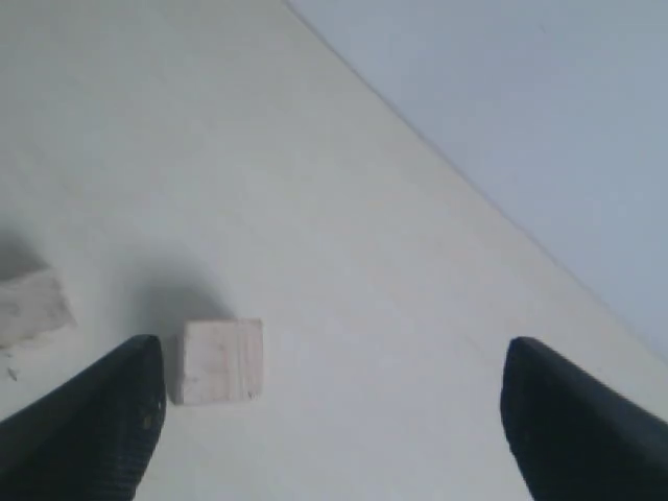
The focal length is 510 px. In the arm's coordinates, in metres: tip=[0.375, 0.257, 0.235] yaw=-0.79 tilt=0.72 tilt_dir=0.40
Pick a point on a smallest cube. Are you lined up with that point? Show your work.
Smallest cube: pixel (31, 305)
Going straight down, the gripper lands at: (213, 380)
Error right in the picture ≈ -0.106 m
Error up in the picture ≈ 0.041 m
Picture right, in the arm's axes = (cos(yaw), sin(yaw)) = (cos(-0.79), sin(-0.79)) = (0.704, -0.710)
Picture up, in the arm's axes = (-sin(yaw), cos(yaw)) = (0.710, 0.704)
Move = error right × picture right + error up × picture up = -0.106 × (0.704, -0.710) + 0.041 × (0.710, 0.704) = (-0.046, 0.104) m
Goal = tip + move = (0.375, 0.257) + (-0.046, 0.104) = (0.329, 0.361) m
Length of the move = √((-0.046)² + 0.104²) = 0.114 m
Lined up (within 0.02 m)? 0.114 ≥ 0.02, so no
